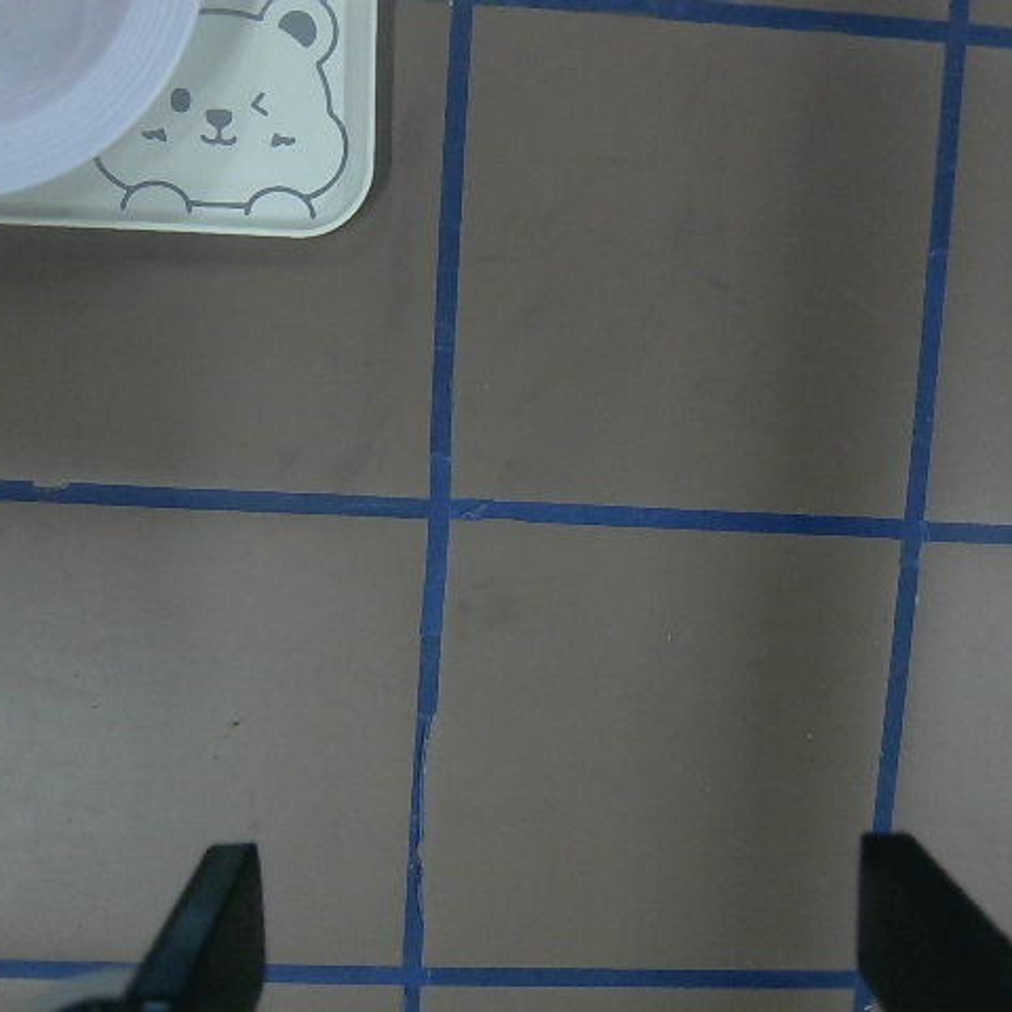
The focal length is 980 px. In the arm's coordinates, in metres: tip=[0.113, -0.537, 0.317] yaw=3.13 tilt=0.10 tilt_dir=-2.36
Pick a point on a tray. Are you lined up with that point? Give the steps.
Tray: pixel (254, 146)
Spot straight below the gripper: (464, 598)
Offset right in the image ≈ -0.091 m
Offset up in the image ≈ 0.212 m
Image right, in the arm's axes = (cos(yaw), sin(yaw)) = (cos(3.13), sin(3.13)) = (-1.000, 0.012)
Image up, in the arm's axes = (-sin(yaw), cos(yaw)) = (-0.012, -1.000)
Move = offset right · image right + offset up · image up = -0.091 · (-1.000, 0.012) + 0.212 · (-0.012, -1.000) = (0.088, -0.213) m
Target = tip + move = (0.113, -0.537) + (0.088, -0.213) = (0.201, -0.750) m
Length of the move = √(0.088² + (-0.213)²) = 0.230 m
Lined up (within 0.02 m)? 0.230 ≥ 0.02, so no
